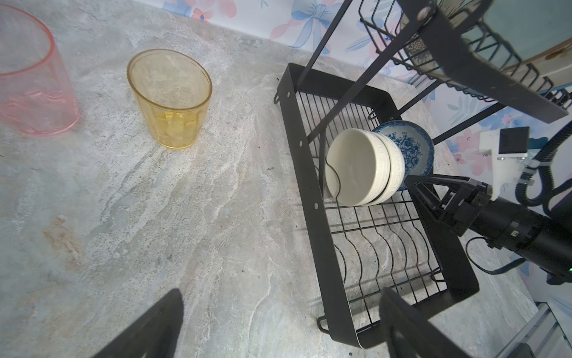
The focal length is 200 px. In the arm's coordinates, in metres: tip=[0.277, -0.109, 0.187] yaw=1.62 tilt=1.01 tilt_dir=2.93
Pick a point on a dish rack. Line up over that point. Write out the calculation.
Dish rack: at (378, 246)
Going straight down, the gripper lands at: (222, 299)
Offset right in the picture ≈ 0.270 m
Offset up in the picture ≈ 0.076 m
Picture right, in the arm's axes = (cos(yaw), sin(yaw)) = (cos(1.62), sin(1.62)) = (-0.049, 0.999)
Picture up, in the arm's axes = (-sin(yaw), cos(yaw)) = (-0.999, -0.049)
Move = offset right × picture right + offset up × picture up = 0.270 × (-0.049, 0.999) + 0.076 × (-0.999, -0.049) = (-0.089, 0.266) m
Target = tip + move = (0.277, -0.109) + (-0.089, 0.266) = (0.188, 0.157) m
Length of the move = √((-0.089)² + 0.266²) = 0.280 m
Lined up to begin with (within 0.02 m)? 0.280 ≥ 0.02, so no
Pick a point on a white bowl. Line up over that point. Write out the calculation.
White bowl: at (358, 155)
Going straight down, the gripper lands at: (222, 299)
Offset right in the picture ≈ 0.167 m
Offset up in the picture ≈ 0.178 m
Picture right, in the arm's axes = (cos(yaw), sin(yaw)) = (cos(1.62), sin(1.62)) = (-0.049, 0.999)
Picture up, in the arm's axes = (-sin(yaw), cos(yaw)) = (-0.999, -0.049)
Move = offset right × picture right + offset up × picture up = 0.167 × (-0.049, 0.999) + 0.178 × (-0.999, -0.049) = (-0.186, 0.158) m
Target = tip + move = (0.277, -0.109) + (-0.186, 0.158) = (0.091, 0.049) m
Length of the move = √((-0.186)² + 0.158²) = 0.244 m
Lined up to begin with (within 0.02 m)? 0.244 ≥ 0.02, so no
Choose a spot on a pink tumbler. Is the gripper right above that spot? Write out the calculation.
Pink tumbler: at (44, 90)
Going straight down, the gripper lands at: (222, 299)
Offset right in the picture ≈ -0.196 m
Offset up in the picture ≈ 0.165 m
Picture right, in the arm's axes = (cos(yaw), sin(yaw)) = (cos(1.62), sin(1.62)) = (-0.049, 0.999)
Picture up, in the arm's axes = (-sin(yaw), cos(yaw)) = (-0.999, -0.049)
Move = offset right × picture right + offset up × picture up = -0.196 × (-0.049, 0.999) + 0.165 × (-0.999, -0.049) = (-0.155, -0.204) m
Target = tip + move = (0.277, -0.109) + (-0.155, -0.204) = (0.122, -0.313) m
Length of the move = √((-0.155)² + (-0.204)²) = 0.256 m
Lined up (within 0.02 m)? 0.256 ≥ 0.02, so no
